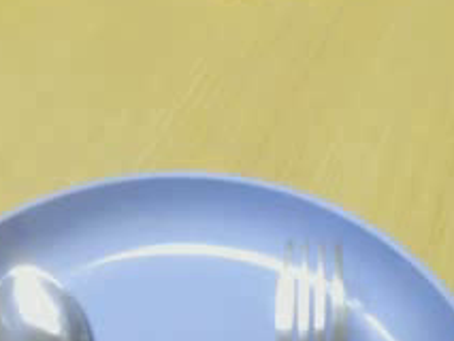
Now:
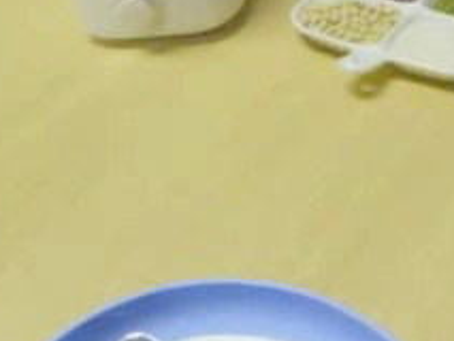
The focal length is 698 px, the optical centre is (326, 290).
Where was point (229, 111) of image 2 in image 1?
[90, 22]
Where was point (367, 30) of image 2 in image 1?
out of view
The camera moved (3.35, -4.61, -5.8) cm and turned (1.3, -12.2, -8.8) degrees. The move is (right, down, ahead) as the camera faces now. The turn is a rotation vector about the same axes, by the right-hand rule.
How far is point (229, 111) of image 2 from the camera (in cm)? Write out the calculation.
Match in image 1: (90, 22)
Lens distortion: too large to triangulate
Depth ≈ 42.5 cm
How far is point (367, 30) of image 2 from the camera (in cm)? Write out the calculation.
Match in image 1: out of view, so can't triangulate
Depth ≈ 44.3 cm
